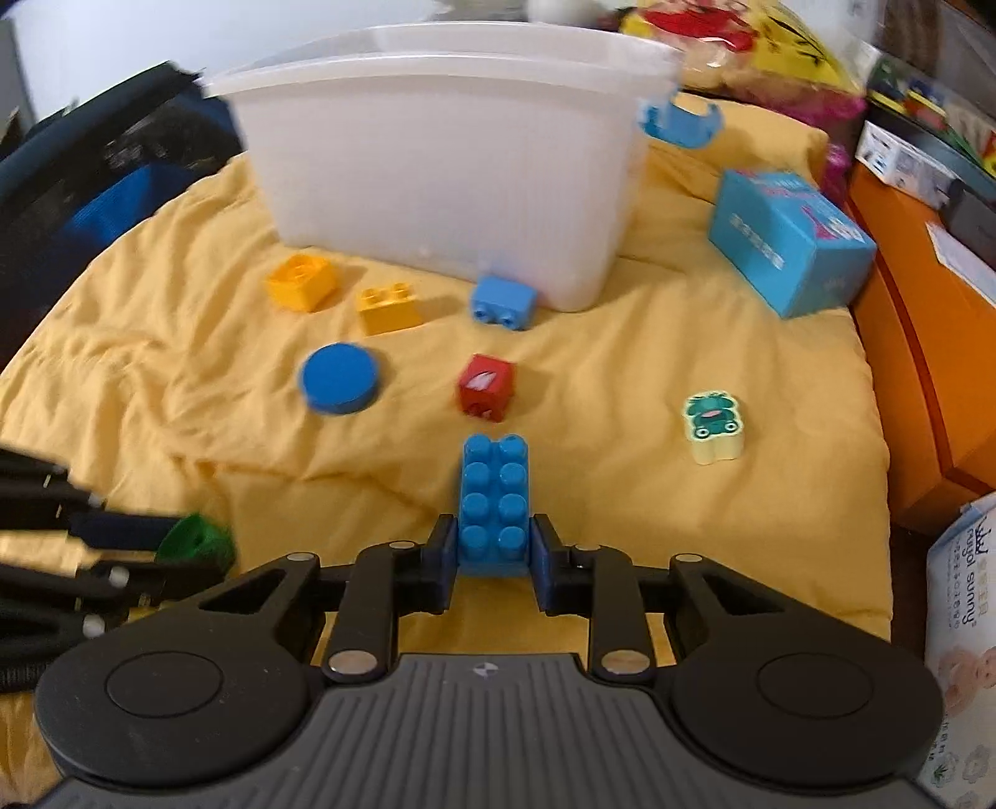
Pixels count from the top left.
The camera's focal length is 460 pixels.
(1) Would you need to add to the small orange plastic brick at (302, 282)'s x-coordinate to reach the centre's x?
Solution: yes
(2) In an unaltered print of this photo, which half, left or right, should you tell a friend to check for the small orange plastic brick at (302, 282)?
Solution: left
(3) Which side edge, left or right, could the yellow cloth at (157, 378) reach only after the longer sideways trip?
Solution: right
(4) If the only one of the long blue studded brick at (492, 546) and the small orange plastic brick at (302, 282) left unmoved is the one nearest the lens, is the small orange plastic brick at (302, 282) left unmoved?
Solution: no
